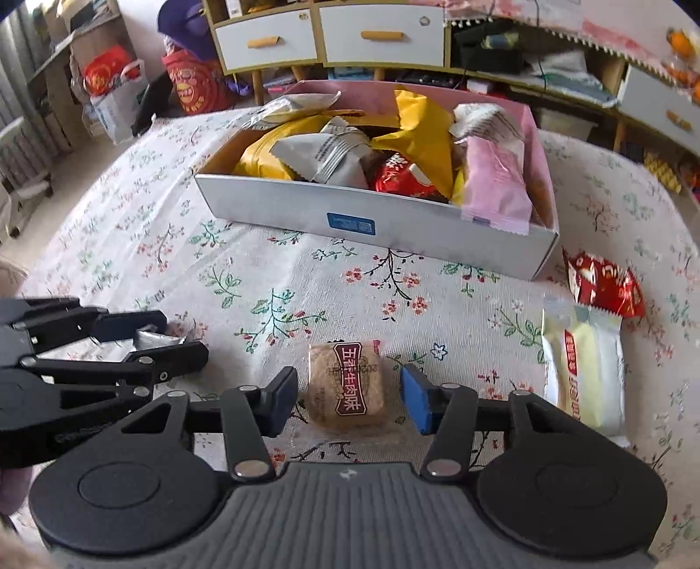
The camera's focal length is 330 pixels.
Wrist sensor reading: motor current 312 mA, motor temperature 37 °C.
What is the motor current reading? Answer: 312 mA
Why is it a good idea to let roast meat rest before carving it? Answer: Resting lets the juices settle back into the meat, so less runs out when it is cut.
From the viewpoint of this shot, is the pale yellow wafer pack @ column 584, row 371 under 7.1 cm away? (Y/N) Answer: N
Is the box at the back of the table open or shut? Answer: Open at the top
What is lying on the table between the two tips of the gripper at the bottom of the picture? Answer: It is a small square brown snack packet with a dark red label.
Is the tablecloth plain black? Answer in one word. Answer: No
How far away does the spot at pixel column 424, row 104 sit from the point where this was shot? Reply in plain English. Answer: Looks like 22.8 cm.
